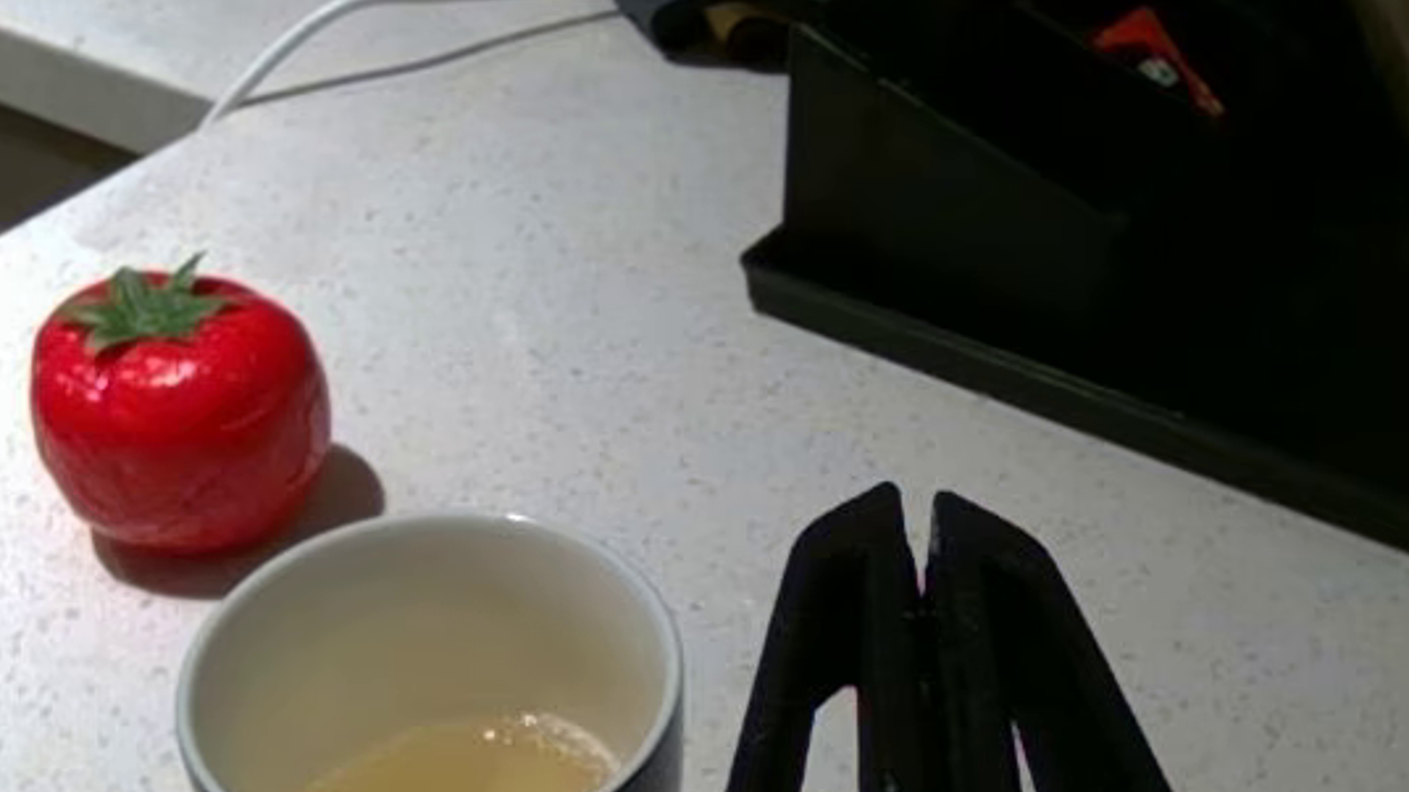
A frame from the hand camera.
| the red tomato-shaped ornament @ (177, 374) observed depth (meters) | 0.435 |
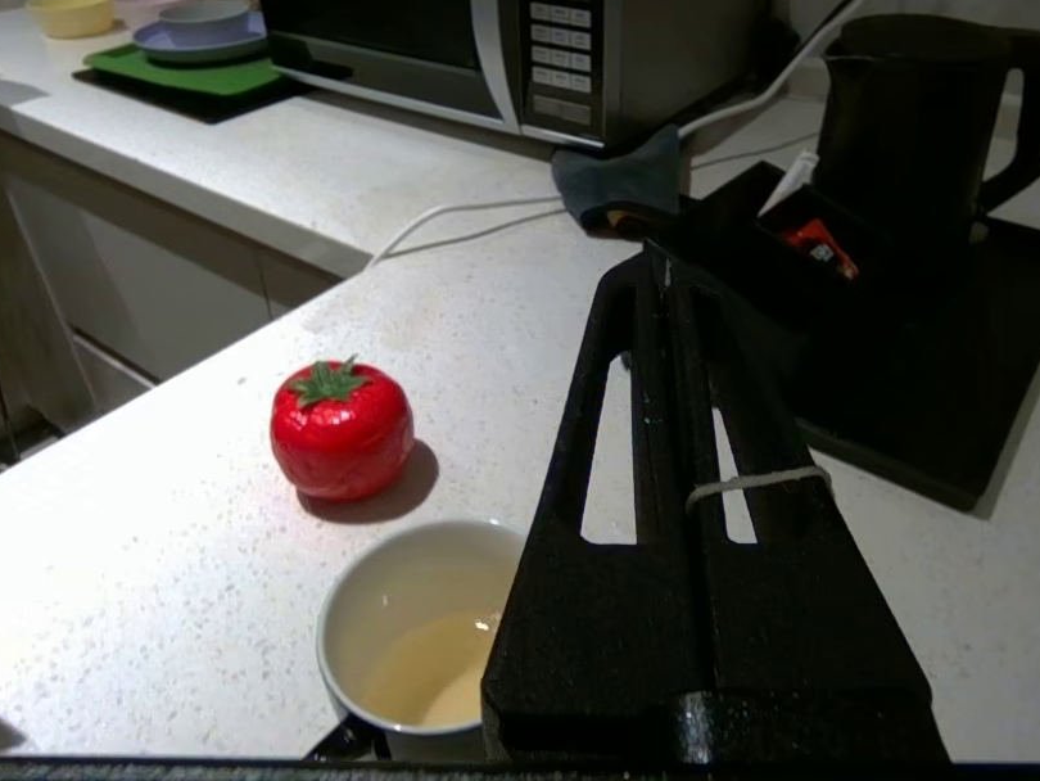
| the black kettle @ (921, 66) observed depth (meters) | 0.552 |
